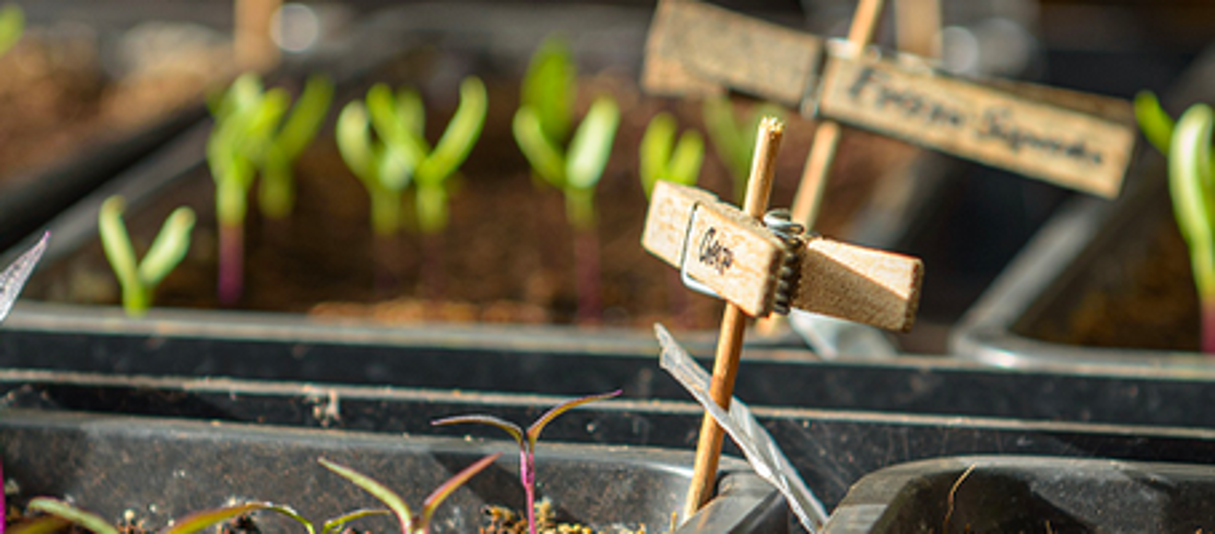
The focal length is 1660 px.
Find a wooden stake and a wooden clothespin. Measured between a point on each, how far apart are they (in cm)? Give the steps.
Wooden stake: at (733, 327), depth ≈ 17.8 cm
Wooden clothespin: at (765, 279), depth ≈ 16.7 cm
Gap in the image plane ≈ 0.6 cm
Depth gap = 17.8 − 16.7 = 1.1 cm
Distance = √(gap in the image plane² + depth gap²) = √(0.6² + 1.1²) = 1.3 cm
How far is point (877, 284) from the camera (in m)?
0.168
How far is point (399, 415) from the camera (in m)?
0.209
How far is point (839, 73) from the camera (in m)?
0.244
